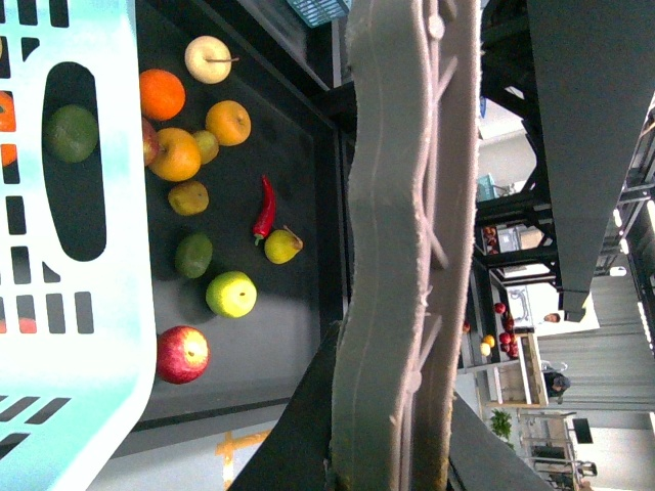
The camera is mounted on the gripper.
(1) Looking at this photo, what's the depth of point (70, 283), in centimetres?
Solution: 23.6 cm
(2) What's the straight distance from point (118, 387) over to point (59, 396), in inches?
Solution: 1.1 in
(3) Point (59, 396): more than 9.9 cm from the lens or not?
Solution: yes
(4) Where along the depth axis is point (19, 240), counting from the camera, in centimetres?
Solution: 25.8 cm
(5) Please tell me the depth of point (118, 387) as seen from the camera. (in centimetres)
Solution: 21.5 cm
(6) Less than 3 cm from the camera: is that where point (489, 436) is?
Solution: no
